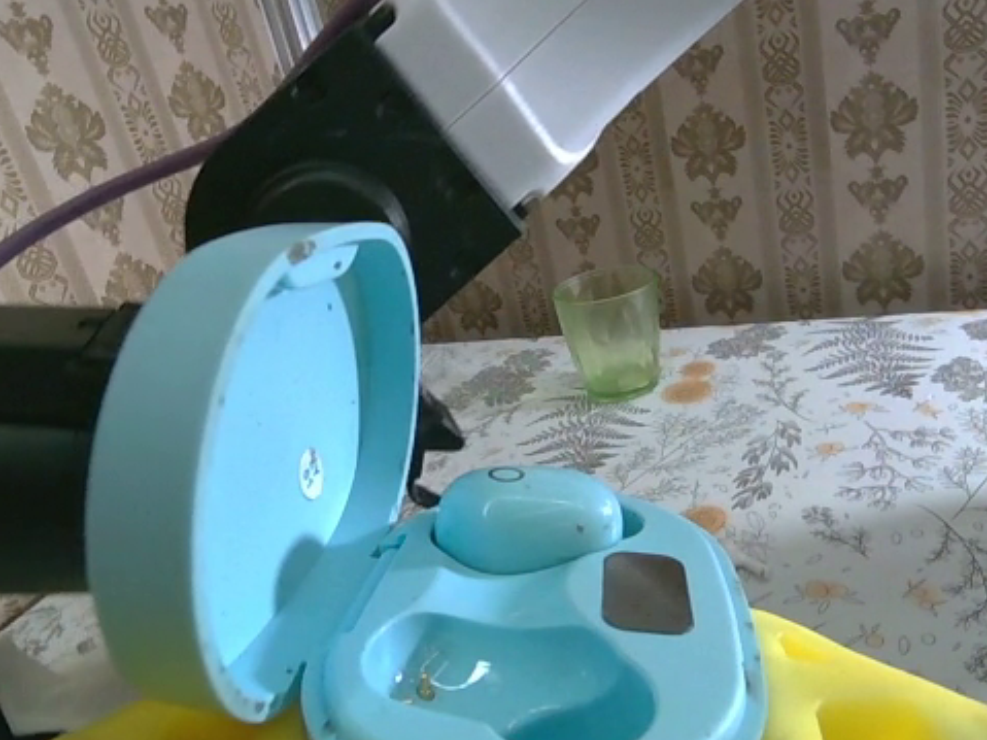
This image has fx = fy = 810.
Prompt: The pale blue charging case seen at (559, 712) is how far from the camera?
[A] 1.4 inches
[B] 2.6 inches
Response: B

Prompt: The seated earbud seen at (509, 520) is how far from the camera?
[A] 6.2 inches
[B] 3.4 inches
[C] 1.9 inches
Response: B

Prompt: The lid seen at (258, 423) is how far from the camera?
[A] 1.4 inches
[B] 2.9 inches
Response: B

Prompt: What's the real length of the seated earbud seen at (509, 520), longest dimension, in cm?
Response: 2.1 centimeters

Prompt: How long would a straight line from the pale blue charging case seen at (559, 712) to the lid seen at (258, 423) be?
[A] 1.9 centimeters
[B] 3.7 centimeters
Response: B

